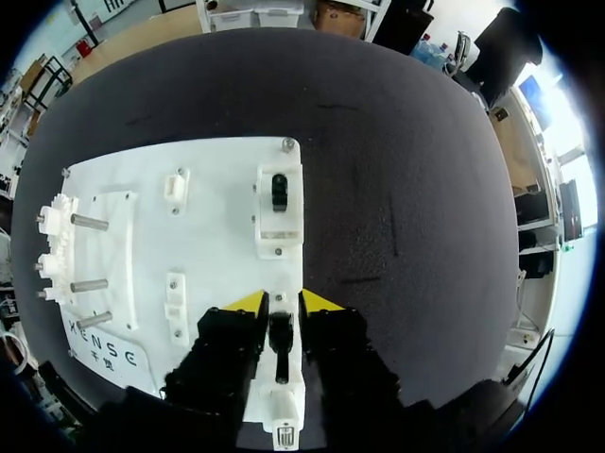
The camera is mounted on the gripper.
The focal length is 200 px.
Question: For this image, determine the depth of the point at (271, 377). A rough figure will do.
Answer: 5 in

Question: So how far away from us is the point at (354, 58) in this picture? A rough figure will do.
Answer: 8 in

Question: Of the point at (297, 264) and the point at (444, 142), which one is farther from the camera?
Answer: the point at (444, 142)

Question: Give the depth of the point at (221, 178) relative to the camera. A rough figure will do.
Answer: 6 in

